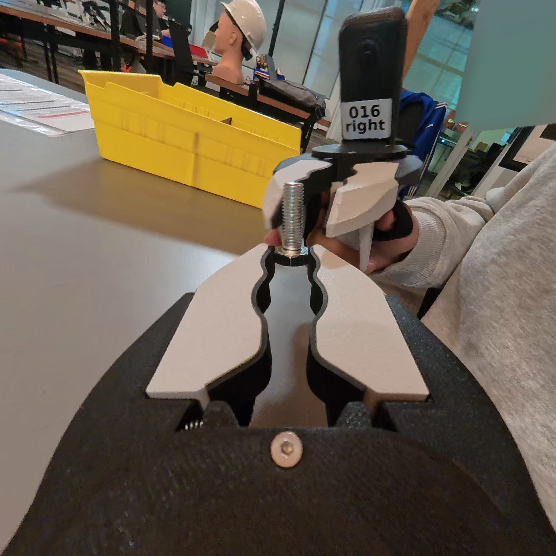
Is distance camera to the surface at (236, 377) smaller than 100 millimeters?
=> yes
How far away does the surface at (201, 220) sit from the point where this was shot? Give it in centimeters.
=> around 34.3 centimeters
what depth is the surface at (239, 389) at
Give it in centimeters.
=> around 7.1 centimeters
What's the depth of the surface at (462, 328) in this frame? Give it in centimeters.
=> around 23.4 centimeters
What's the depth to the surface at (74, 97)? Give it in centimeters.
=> around 58.1 centimeters
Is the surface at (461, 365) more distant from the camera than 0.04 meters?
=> yes
